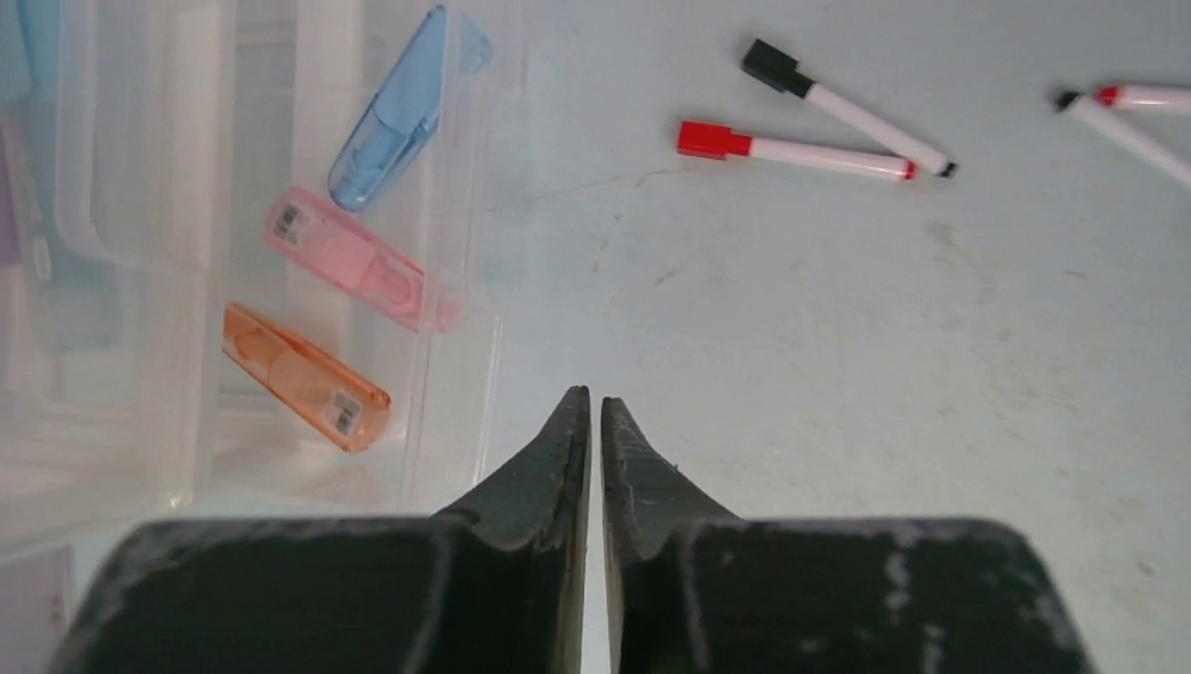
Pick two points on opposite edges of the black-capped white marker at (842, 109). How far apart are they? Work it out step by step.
Real size ≈ 10.4 cm
Edge pixels: (749, 53), (952, 175)
Size in the image = √((952 − 749)² + (175 − 53)²) = 237 px
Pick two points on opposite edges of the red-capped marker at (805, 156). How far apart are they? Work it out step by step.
Real size ≈ 10.6 cm
Edge pixels: (678, 136), (916, 175)
Size in the image = √((916 − 678)² + (175 − 136)²) = 241 px
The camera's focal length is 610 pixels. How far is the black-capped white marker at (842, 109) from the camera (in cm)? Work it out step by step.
Distance = focal length × real size / size in the image = 610 × 10.4 / 237 = 26.8 cm
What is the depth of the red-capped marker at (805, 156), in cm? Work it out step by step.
Distance = focal length × real size / size in the image = 610 × 10.6 / 241 = 26.8 cm
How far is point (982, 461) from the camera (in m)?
0.263
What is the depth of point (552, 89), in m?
0.304
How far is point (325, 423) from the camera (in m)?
0.231
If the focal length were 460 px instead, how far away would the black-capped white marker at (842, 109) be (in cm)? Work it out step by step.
Distance = focal length × real size / size in the image = 460 × 10.4 / 237 = 20.2 cm
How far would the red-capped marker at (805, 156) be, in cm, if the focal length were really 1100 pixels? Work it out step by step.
Distance = focal length × real size / size in the image = 1100 × 10.6 / 241 = 48.4 cm
